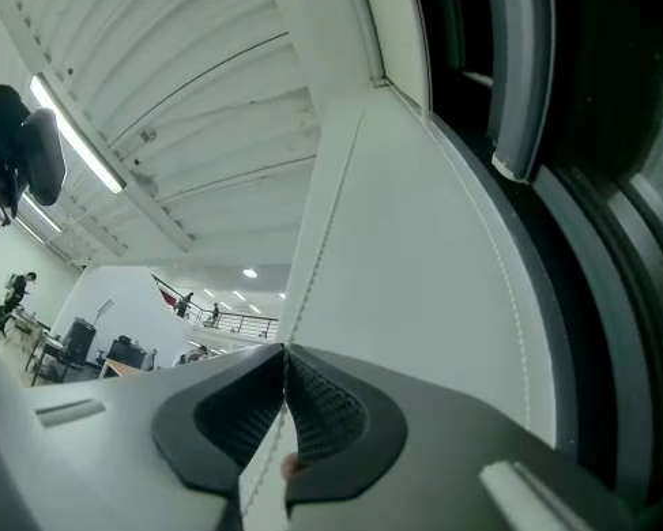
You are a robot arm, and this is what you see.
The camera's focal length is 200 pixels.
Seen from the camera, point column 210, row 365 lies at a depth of 72 mm.
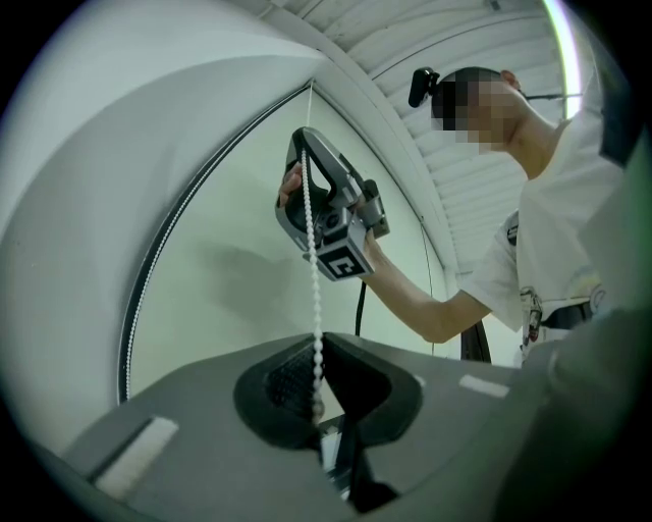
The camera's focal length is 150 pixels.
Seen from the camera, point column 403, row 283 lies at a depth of 240 mm.
